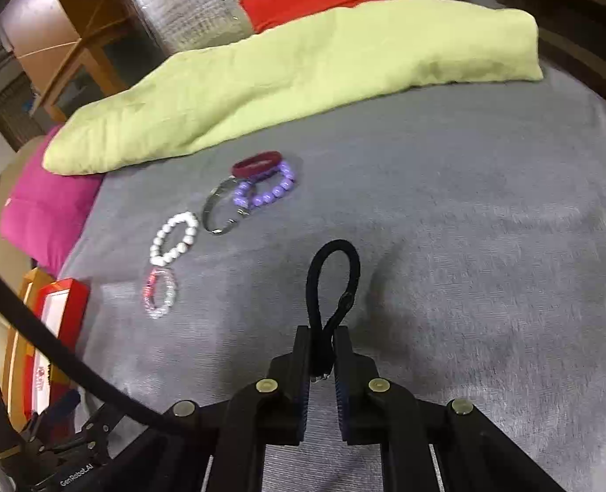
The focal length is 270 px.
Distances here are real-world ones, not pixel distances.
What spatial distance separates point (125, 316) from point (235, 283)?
14.5cm

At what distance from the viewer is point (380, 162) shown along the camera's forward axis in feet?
0.676

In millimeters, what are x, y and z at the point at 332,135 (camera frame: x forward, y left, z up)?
(253, -29, 111)

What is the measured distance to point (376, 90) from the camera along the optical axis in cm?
26.4

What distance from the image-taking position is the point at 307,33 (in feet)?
0.941

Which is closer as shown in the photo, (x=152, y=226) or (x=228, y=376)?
(x=228, y=376)

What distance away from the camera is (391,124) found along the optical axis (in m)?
0.233

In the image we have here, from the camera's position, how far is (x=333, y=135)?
0.828 ft

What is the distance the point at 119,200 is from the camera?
0.393 m

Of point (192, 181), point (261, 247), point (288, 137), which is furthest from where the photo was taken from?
point (192, 181)

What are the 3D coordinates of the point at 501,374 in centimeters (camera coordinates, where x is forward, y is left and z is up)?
(9.5, -9.7, -6.2)

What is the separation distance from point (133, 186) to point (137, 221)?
0.120 m

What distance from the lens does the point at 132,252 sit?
28.3 centimetres

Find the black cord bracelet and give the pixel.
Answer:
[331, 287]

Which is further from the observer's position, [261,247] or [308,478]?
[261,247]

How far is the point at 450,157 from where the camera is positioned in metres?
0.185

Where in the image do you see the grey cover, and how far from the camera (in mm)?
(468, 226), 148 mm

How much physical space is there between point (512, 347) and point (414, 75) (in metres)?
0.285

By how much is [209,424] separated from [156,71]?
2.449 feet
